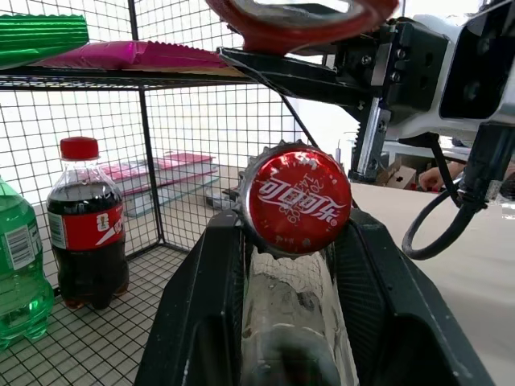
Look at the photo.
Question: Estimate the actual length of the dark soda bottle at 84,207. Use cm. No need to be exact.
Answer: 16

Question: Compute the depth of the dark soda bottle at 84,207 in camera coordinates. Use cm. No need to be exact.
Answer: 28

